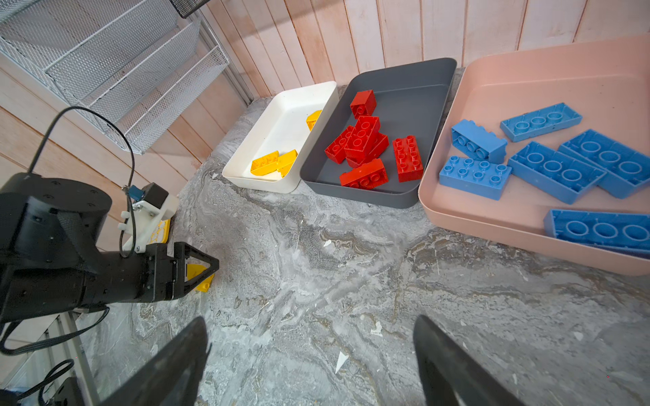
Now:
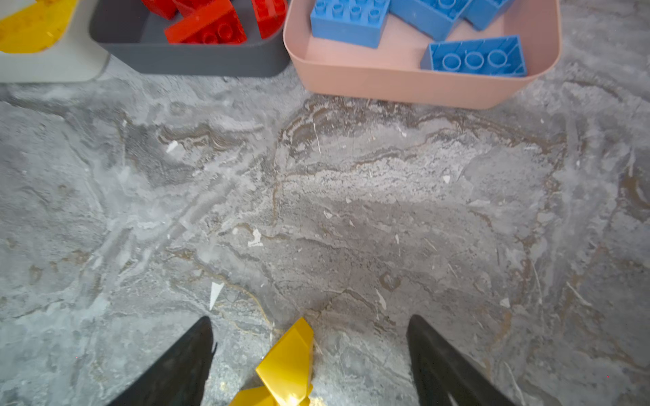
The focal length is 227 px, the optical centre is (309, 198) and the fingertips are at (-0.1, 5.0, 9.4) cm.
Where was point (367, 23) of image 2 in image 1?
[488, 184]
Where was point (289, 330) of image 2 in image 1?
out of view
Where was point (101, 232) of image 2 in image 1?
[276, 288]
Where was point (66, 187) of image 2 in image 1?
[263, 254]
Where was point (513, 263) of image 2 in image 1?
out of view
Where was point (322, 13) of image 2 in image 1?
[449, 173]
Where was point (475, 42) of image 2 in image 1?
[606, 215]
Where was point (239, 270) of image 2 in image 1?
[361, 350]
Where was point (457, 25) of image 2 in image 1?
[588, 192]
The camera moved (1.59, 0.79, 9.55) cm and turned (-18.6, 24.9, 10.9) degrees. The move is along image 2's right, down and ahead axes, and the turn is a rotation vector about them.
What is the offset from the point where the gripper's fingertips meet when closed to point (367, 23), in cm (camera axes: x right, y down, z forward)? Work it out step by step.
Same point in image 1: (488, 184)
Lens distortion: small, but non-square pixels can throw off triangulation
Depth: about 19.0 cm
Right of the camera: about 4.9 cm
Down from the camera: about -13.8 cm
From the fingertips = (right, down, depth) - fingertips = (4.9, -13.8, 19.0) - (-0.1, 5.0, 9.4) = (5.0, -18.8, 9.6) cm
Between the fingers? no
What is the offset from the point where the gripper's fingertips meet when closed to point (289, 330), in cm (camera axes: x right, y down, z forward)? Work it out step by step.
Same point in image 1: out of view, so can't triangulate
Depth: about 14.0 cm
Right of the camera: about -1.2 cm
Down from the camera: about 7.6 cm
From the fingertips = (right, down, depth) - fingertips = (-1.2, 7.6, 14.0) - (-0.1, 5.0, 9.4) = (-1.1, 2.6, 4.6) cm
Between the fingers? no
